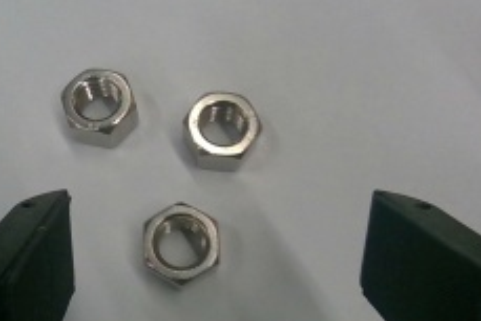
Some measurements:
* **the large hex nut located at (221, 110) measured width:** 2.0 cm.
